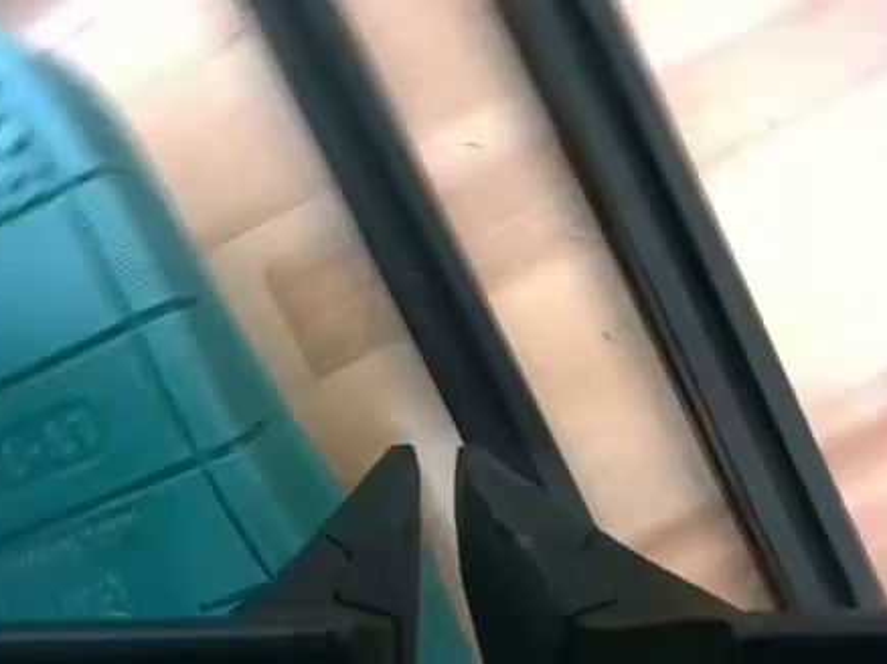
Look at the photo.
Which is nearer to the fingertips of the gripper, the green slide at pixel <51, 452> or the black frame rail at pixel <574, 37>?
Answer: the green slide
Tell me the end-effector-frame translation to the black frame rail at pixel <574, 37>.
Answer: 3.2 cm to the right; 7.2 cm up; 7.2 cm forward
